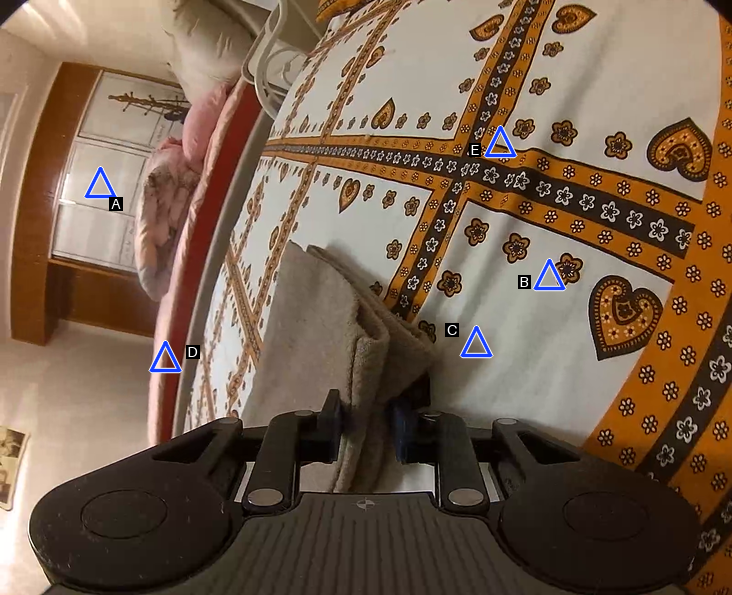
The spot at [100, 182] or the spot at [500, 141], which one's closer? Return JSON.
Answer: {"answer": "spot at [500, 141]"}
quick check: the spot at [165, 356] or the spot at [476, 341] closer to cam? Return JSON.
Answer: {"answer": "spot at [476, 341]"}
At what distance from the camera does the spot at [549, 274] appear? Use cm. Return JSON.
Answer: {"answer_cm": 10.4}
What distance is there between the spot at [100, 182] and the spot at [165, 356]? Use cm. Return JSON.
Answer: {"answer_cm": 286.7}
